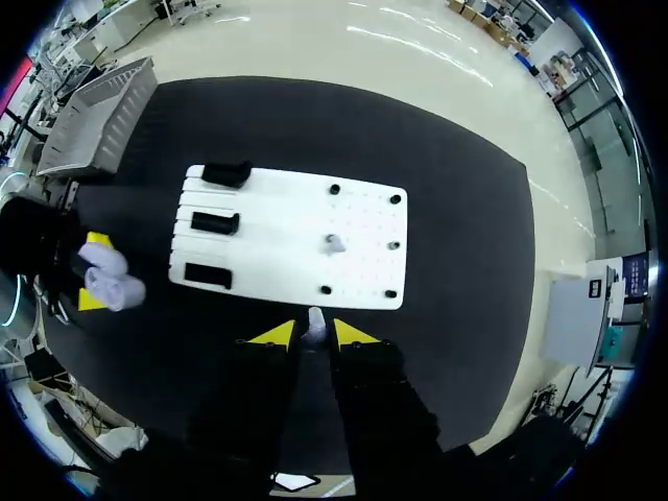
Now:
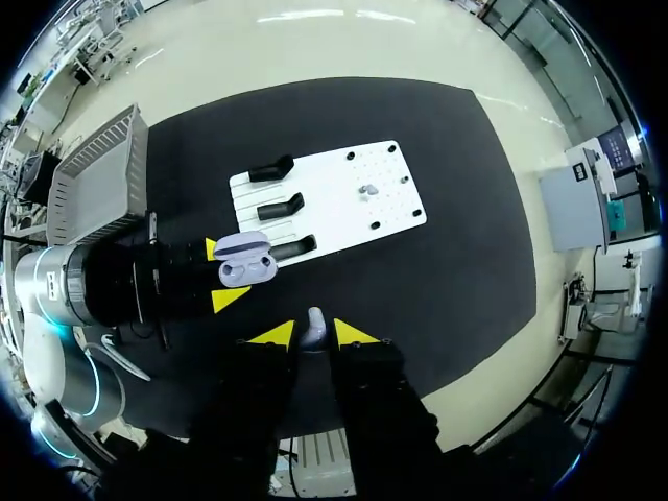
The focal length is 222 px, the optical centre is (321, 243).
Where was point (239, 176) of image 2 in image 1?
[198, 168]
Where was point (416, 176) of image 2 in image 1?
[412, 246]
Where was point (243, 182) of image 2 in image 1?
[199, 175]
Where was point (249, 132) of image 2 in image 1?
[238, 121]
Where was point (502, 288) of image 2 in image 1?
[459, 407]
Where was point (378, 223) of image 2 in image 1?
[329, 289]
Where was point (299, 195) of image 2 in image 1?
[238, 216]
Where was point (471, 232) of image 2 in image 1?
[452, 337]
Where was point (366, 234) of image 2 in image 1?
[309, 295]
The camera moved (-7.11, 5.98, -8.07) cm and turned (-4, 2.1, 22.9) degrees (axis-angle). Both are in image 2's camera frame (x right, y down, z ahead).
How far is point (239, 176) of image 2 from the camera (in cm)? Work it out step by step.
In image 1: (198, 168)
Lens distortion: too large to triangulate
Depth ≈ 32.2 cm
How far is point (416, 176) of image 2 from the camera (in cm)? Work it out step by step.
In image 1: (412, 246)
Lens distortion: too large to triangulate
Depth ≈ 36.0 cm
